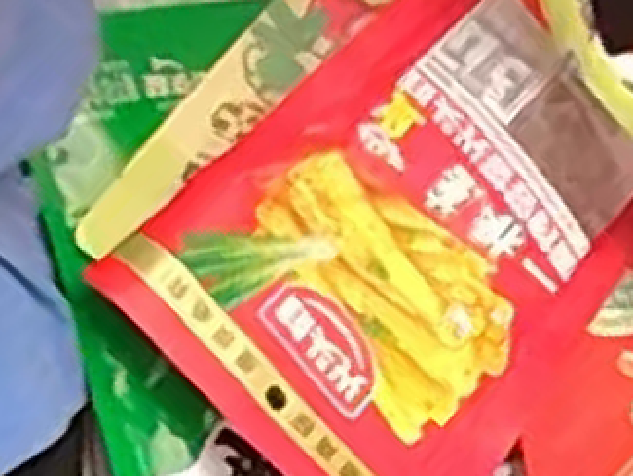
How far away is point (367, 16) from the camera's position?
1.819 feet

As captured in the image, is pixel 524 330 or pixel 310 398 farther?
pixel 524 330

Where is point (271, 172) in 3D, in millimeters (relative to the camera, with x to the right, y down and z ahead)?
(-15, -22, 493)

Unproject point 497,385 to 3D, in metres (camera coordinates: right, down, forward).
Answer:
(0.062, 0.051, 0.513)

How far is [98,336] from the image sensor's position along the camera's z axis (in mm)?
475

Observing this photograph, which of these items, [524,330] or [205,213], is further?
[524,330]

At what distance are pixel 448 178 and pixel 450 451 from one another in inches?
3.73

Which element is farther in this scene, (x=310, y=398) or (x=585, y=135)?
(x=585, y=135)

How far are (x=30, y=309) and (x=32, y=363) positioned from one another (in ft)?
0.059

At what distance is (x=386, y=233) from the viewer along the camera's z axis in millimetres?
502

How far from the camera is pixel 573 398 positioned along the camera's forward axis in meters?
0.517

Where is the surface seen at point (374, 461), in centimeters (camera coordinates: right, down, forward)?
(1.8, 7.2, 47.5)

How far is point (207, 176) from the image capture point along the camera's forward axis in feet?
1.609

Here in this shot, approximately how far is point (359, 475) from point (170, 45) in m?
0.168

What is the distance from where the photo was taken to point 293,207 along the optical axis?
491mm

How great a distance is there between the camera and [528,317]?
0.538 m

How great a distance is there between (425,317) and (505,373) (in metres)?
0.038

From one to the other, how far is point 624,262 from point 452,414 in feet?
0.333

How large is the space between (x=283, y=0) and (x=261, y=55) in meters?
0.028

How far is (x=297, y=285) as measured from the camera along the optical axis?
0.485 m

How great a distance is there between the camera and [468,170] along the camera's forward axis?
0.519 m
